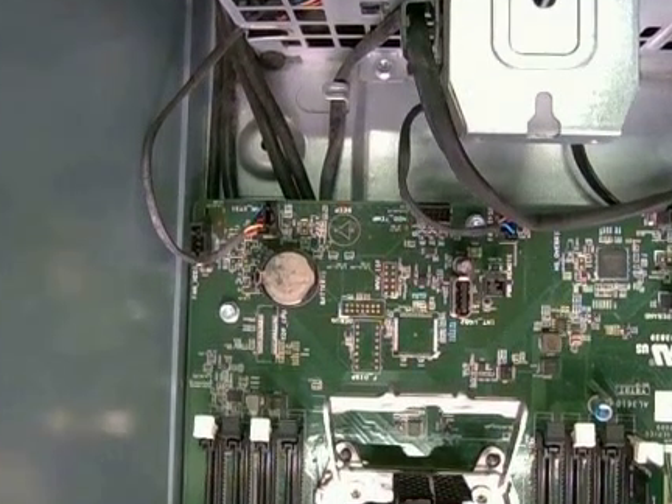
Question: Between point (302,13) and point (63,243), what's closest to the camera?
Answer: Point (63,243).

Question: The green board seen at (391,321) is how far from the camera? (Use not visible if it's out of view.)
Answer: ~0.236 m.

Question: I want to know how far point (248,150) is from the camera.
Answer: ~0.260 m.

